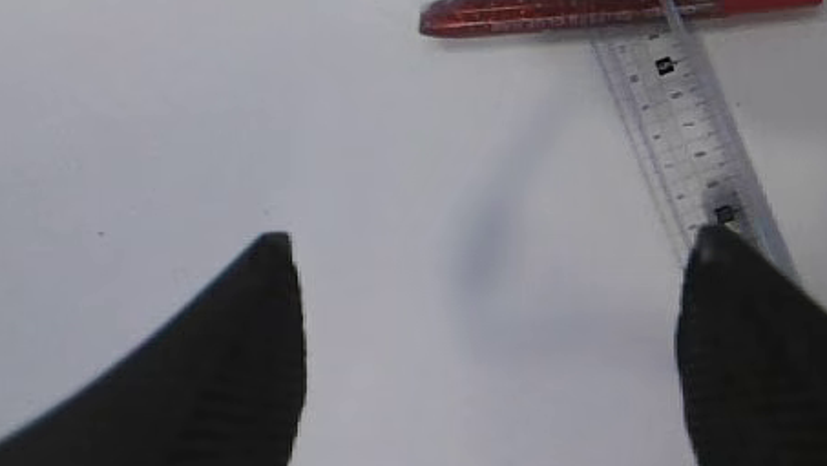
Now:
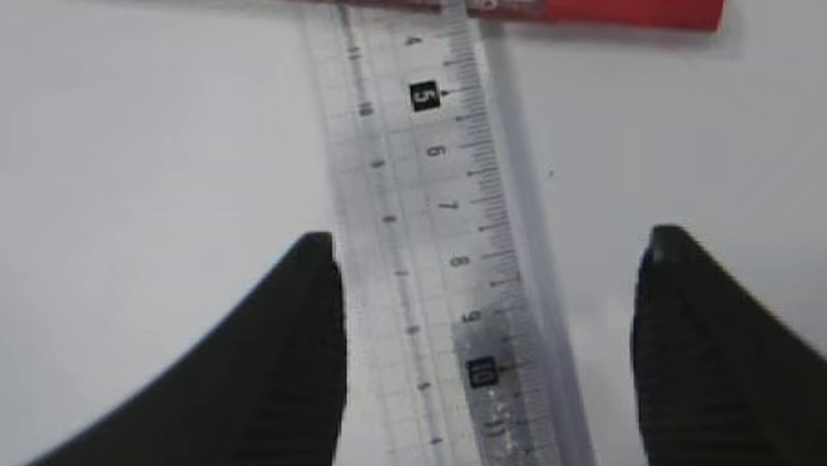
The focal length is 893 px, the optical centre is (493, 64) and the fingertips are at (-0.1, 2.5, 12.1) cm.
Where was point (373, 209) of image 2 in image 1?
[647, 133]
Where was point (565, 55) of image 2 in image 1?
[736, 33]
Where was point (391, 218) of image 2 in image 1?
[657, 136]
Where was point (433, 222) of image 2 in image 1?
[681, 134]
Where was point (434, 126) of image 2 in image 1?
[672, 81]
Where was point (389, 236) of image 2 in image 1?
[659, 146]
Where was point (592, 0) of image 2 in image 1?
out of view
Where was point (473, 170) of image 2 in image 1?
[699, 102]
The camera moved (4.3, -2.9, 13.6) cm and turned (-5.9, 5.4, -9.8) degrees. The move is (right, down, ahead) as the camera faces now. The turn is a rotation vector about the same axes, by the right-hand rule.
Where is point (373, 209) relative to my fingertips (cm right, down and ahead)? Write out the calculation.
Same point in image 1: (647, 133)
Lens distortion: small
Without the rotation = (647, 133) rotated by (5.9, -5.4, 9.8) degrees = (555, 59)
Disparity in x = 555 - 373 = 182 px
Pixels from centre = 555 - 493 = 62 px
Depth = (focal length · move right - pixels from centre · move ahead) / disparity = (893 · 4.3 - 62 · 13.6) / 182 = (3839.9 - 843.2) / 182 = 2996.7 / 182 = 16.5 cm
Right of the camera = (x - centre x) · depth / focal length = (373 - 493) · 16.5 / 893 = -2.2 cm
Down from the camera = (y - centre y) · depth / focal length = (209 - 64) · 16.5 / 893 = 2.7 cm
Offset = (right, down, depth) - fingertips = (-2.2, 2.7, 16.5) - (-0.1, 2.5, 12.1) = (-2.1, 0.2, 4.4) cm
Between the fingers? no
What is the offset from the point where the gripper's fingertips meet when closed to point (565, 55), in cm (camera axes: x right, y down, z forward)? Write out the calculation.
Same point in image 1: (736, 33)
Lens distortion: small
Without the rotation = (736, 33) rotated by (5.9, -5.4, 9.8) degrees = (659, -23)
Disparity in x = 659 - 565 = 94 px
Pixels from centre = 659 - 493 = 166 px
Depth = (focal length · move right - pixels from centre · move ahead) / disparity = (893 · 4.3 - 166 · 13.6) / 94 = (3839.9 - 2257.6) / 94 = 1582.3 / 94 = 16.8 cm
Right of the camera = (x - centre x) · depth / focal length = (565 - 493) · 16.8 / 893 = 1.4 cm
Down from the camera = (y - centre y) · depth / focal length = (55 - 64) · 16.8 / 893 = -0.2 cm
Offset = (right, down, depth) - fingertips = (1.4, -0.2, 16.8) - (-0.1, 2.5, 12.1) = (1.5, -2.7, 4.7) cm
Between the fingers? no
